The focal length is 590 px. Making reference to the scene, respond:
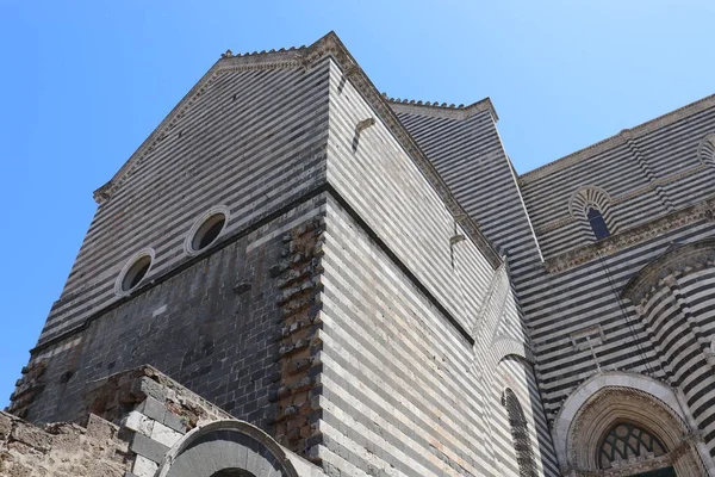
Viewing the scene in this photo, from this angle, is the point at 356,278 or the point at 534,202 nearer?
the point at 356,278

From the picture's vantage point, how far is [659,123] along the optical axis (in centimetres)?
1938

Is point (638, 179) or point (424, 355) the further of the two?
point (638, 179)

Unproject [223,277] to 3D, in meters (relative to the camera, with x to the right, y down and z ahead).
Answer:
(-1.94, 0.56, 8.61)

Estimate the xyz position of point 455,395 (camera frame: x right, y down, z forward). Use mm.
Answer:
(1558, 2483, 9414)

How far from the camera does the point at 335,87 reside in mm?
10516

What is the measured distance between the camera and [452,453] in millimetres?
8391

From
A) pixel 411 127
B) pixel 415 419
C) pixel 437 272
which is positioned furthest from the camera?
pixel 411 127

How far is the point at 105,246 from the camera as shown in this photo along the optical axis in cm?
1209

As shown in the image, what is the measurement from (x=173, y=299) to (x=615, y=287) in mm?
10058

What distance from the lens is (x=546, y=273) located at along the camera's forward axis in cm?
1528

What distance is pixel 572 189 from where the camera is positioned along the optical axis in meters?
19.0

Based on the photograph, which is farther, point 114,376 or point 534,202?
point 534,202

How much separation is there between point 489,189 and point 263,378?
12.9 m

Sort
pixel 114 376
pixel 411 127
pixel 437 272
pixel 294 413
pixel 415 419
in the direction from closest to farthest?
pixel 114 376
pixel 294 413
pixel 415 419
pixel 437 272
pixel 411 127

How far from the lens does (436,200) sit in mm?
13016

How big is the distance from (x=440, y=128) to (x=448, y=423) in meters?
14.8

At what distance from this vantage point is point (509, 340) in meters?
13.0

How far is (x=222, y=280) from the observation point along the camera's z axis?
28.1ft

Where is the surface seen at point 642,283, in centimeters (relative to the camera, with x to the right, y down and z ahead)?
(623, 98, 1298)

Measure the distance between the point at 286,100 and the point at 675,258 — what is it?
852cm

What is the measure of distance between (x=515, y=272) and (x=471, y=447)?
299 inches

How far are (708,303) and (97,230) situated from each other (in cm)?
1260
